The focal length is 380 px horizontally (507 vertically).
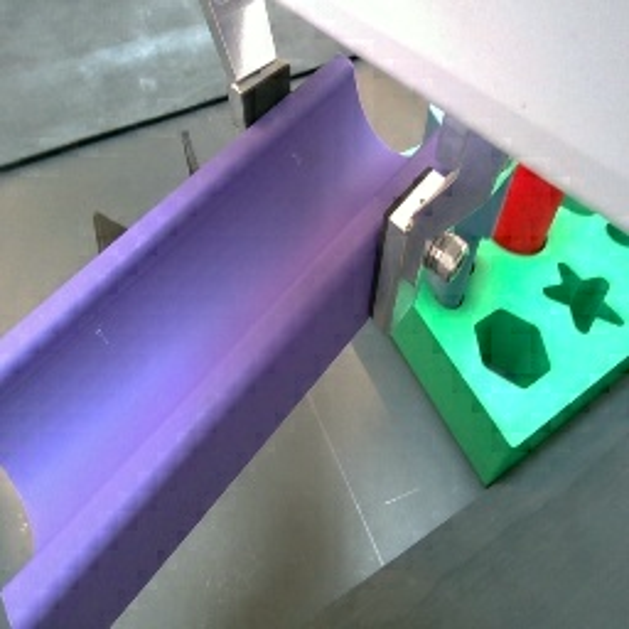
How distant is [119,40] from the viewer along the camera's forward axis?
506mm

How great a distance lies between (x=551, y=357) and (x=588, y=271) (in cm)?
8.4

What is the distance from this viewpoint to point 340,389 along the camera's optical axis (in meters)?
0.315

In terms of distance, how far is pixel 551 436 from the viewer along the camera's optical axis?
281mm

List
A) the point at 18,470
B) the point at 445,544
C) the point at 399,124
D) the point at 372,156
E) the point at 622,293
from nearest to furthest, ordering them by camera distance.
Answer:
1. the point at 18,470
2. the point at 372,156
3. the point at 445,544
4. the point at 622,293
5. the point at 399,124

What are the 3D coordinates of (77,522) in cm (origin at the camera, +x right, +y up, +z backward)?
(-5.3, -3.6, -8.8)

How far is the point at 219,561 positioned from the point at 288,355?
0.629 feet

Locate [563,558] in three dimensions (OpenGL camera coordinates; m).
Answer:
(0.131, -0.094, -0.194)

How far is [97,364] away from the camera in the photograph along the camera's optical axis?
11.5 cm

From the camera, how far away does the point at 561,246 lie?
32.1 cm

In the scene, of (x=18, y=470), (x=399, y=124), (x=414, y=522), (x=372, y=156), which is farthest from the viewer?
(x=399, y=124)

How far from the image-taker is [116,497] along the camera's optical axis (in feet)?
0.294

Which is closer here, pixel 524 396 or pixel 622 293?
pixel 524 396

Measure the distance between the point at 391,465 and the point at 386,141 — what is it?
0.330 m

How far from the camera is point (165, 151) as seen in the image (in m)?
0.490

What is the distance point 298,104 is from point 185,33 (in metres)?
0.482

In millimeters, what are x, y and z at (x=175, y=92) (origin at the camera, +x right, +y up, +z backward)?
(-182, 230, -525)

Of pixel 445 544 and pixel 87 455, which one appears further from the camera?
pixel 445 544

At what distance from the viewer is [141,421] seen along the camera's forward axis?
0.368 feet

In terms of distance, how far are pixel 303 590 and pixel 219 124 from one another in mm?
445

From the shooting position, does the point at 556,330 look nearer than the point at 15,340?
No

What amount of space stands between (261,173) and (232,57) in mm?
32

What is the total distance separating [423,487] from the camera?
273mm
